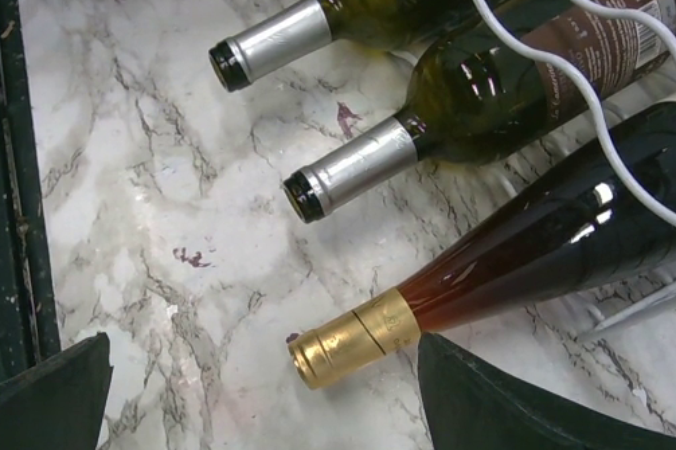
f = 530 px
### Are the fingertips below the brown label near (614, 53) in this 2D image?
Yes.

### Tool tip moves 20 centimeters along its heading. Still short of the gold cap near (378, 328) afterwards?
No.

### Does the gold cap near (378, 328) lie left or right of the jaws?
Right.

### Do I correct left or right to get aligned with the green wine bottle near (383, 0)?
Right.

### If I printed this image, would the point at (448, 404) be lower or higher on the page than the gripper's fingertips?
Lower.

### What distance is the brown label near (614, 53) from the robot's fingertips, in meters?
0.240 meters.

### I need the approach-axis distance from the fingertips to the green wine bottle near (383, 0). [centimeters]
22.7 centimeters.

